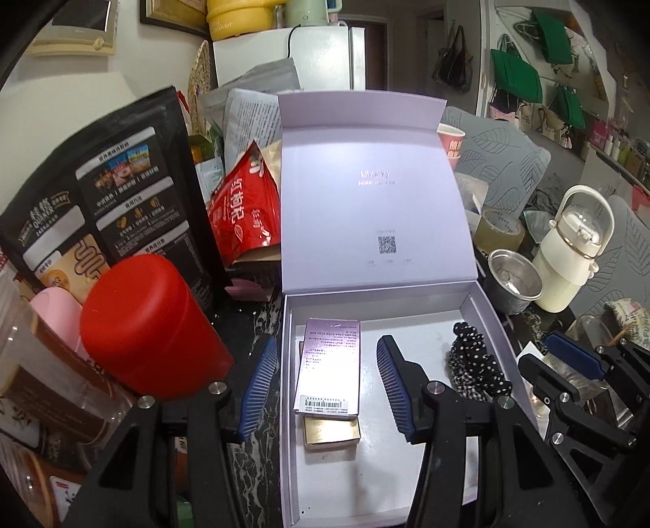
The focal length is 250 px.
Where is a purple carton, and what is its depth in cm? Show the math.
Location: (331, 366)
Edge pixels: (299, 367), (360, 369)
Span in pixels = √((360 − 299)² + (369 − 367)²) = 61 px
Physical span ≈ 5.0 cm
Depth = focal length × physical span / span in pixels = 250 × 5.0 / 61 = 20.5 cm
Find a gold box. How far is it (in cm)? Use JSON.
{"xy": [331, 435], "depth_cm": 16.5}
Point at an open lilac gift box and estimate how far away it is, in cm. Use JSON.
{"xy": [484, 321], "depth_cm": 23.6}
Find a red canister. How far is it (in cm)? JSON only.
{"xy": [150, 325], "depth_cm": 12.4}
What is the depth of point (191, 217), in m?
0.220
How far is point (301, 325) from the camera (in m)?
0.283
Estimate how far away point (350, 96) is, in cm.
25.0
